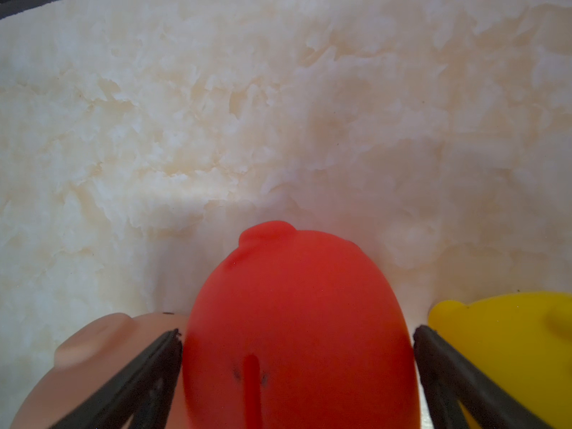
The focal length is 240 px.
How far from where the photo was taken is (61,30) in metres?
0.243

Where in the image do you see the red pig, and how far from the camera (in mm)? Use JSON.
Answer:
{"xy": [296, 316], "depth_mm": 81}

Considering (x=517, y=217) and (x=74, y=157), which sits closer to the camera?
(x=517, y=217)

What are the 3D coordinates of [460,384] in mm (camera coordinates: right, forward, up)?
(51, 69, -46)

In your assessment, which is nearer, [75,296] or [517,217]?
[517,217]

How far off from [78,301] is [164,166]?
156mm

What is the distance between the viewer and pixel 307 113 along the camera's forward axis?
168 mm

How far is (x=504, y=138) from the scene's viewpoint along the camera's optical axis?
13.2 cm

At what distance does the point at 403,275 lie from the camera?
152mm

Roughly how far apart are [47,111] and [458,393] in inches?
14.79

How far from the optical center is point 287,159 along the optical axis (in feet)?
0.569

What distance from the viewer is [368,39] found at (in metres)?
0.154

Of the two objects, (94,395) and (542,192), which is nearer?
(94,395)

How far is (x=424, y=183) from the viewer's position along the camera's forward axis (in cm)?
14.6

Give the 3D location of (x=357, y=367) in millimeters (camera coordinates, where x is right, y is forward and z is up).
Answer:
(23, 77, -45)

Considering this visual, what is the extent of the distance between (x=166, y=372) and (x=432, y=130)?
0.176 m

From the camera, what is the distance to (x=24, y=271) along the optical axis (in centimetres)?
26.7

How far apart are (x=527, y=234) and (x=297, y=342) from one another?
0.145 metres
